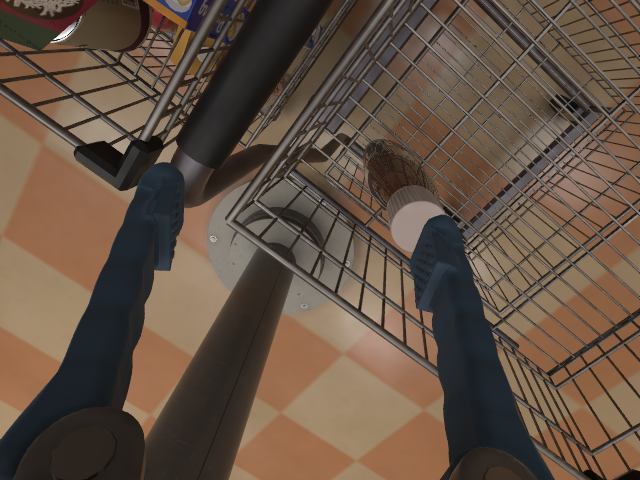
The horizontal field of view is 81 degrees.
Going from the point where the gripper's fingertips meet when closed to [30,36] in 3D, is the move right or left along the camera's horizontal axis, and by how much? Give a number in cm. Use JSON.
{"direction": "left", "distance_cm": 21.8}

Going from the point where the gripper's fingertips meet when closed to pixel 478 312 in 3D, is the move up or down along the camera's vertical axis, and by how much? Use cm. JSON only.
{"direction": "down", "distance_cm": 3.4}

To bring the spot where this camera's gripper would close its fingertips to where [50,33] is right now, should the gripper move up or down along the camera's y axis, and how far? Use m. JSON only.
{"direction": "up", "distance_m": 0.154}

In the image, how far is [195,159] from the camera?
0.217m

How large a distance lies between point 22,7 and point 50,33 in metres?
0.031

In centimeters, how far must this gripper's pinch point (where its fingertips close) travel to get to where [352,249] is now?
115.0

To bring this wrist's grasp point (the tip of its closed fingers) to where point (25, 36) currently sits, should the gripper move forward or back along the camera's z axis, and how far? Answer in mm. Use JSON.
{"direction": "forward", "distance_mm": 111}

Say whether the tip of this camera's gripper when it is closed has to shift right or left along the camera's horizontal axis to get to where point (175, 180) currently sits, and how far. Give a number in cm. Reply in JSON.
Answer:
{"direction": "left", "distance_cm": 5.2}

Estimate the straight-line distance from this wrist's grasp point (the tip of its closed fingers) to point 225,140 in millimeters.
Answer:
78

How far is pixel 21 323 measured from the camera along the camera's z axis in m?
1.648

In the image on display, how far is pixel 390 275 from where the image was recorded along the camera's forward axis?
139.7cm

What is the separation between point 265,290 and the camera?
968mm

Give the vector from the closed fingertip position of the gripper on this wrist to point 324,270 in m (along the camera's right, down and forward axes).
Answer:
(0.023, 0.121, 1.185)

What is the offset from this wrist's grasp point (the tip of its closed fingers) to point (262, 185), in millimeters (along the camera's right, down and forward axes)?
(-47, -42, 170)

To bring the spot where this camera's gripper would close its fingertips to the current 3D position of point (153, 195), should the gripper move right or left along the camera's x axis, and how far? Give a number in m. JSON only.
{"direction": "left", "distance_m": 0.057}

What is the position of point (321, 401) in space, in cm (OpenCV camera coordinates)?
(0.7, 72.7, 167.5)

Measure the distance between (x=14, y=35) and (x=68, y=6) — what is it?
5.0cm

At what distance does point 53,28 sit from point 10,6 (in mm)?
33

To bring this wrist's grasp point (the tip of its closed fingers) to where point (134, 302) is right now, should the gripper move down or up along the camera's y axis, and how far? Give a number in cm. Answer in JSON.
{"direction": "down", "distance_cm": 2.6}

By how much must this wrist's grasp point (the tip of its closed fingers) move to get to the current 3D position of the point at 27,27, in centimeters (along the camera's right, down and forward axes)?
(-21.3, -15.1, 10.4)
